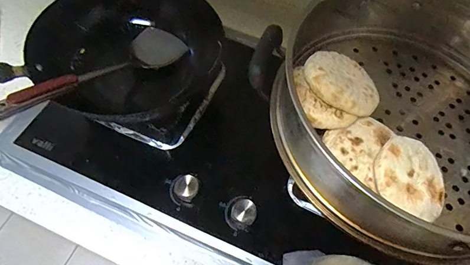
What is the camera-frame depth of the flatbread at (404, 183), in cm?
39.8
